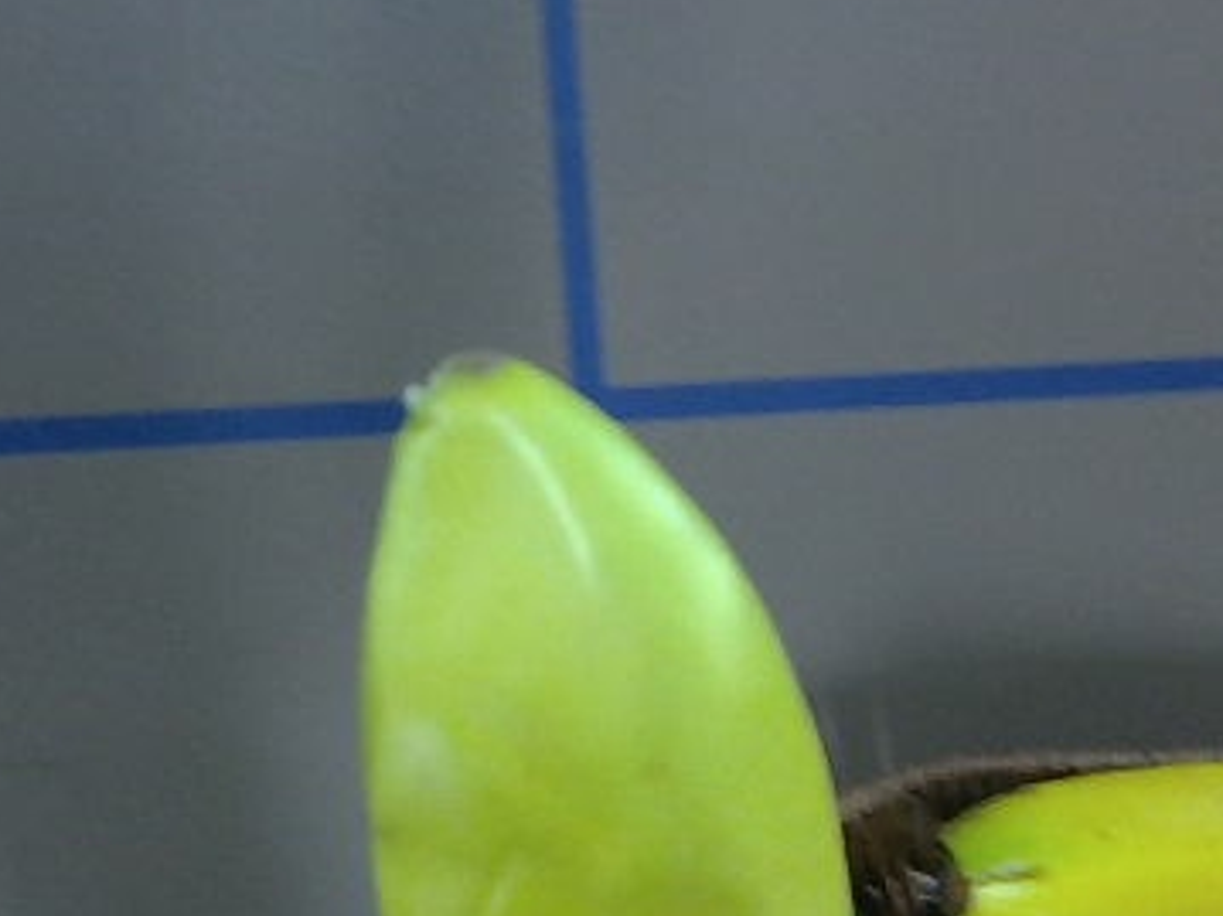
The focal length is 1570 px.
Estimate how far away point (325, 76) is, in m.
0.44
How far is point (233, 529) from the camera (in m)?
0.44
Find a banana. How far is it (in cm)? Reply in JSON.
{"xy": [608, 859], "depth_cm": 12.7}
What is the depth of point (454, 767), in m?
0.13
